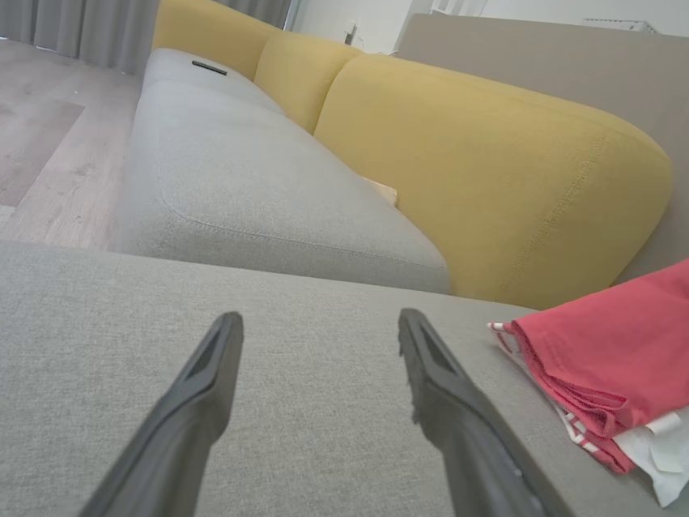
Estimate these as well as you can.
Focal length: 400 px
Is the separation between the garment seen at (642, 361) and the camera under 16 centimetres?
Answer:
No
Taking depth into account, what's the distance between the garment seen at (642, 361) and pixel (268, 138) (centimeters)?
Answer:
85
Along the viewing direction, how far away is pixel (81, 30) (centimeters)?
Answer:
283
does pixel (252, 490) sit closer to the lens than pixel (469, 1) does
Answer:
Yes
